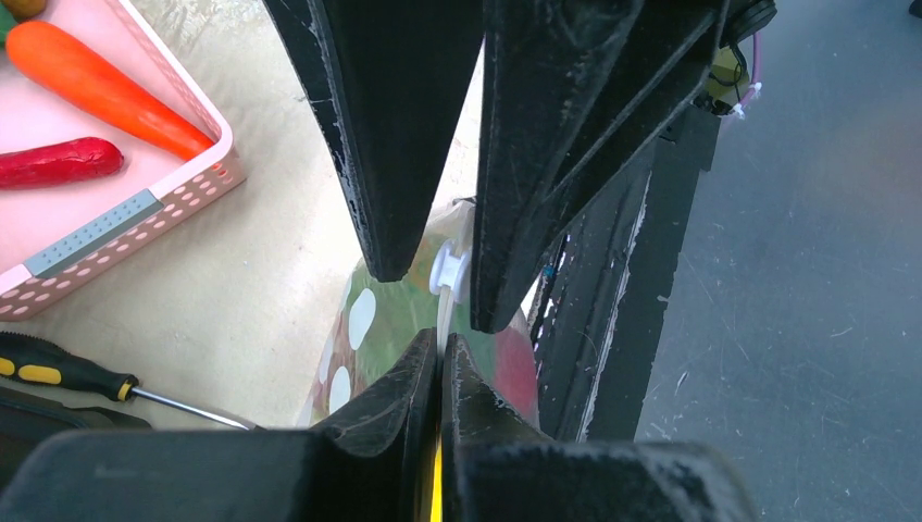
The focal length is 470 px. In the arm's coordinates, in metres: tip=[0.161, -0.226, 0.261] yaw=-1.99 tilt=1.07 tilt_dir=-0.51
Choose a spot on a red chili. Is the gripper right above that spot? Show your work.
Red chili: pixel (78, 160)
Spot straight below the gripper: (443, 340)
Error right in the image ≈ -0.248 m
Error up in the image ≈ 0.139 m
Image right, in the arm's axes = (cos(yaw), sin(yaw)) = (cos(-1.99), sin(-1.99)) = (-0.407, -0.913)
Image up, in the arm's axes = (-sin(yaw), cos(yaw)) = (0.913, -0.407)
Move = error right × image right + error up × image up = -0.248 × (-0.407, -0.913) + 0.139 × (0.913, -0.407) = (0.228, 0.170) m
New position = tip + move = (0.161, -0.226) + (0.228, 0.170) = (0.389, -0.056) m
Distance to move = √(0.228² + 0.170²) = 0.284 m
Lined up (within 0.02 m)? 0.284 ≥ 0.02, so no
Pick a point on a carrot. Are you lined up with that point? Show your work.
Carrot: pixel (49, 54)
Spot straight below the gripper: (443, 340)
Error right in the image ≈ -0.270 m
Error up in the image ≈ 0.213 m
Image right, in the arm's axes = (cos(yaw), sin(yaw)) = (cos(-1.99), sin(-1.99)) = (-0.407, -0.913)
Image up, in the arm's axes = (-sin(yaw), cos(yaw)) = (0.913, -0.407)
Move = error right × image right + error up × image up = -0.270 × (-0.407, -0.913) + 0.213 × (0.913, -0.407) = (0.304, 0.160) m
New position = tip + move = (0.161, -0.226) + (0.304, 0.160) = (0.465, -0.066) m
Distance to move = √(0.304² + 0.160²) = 0.344 m
Lined up (within 0.02 m)? 0.344 ≥ 0.02, so no
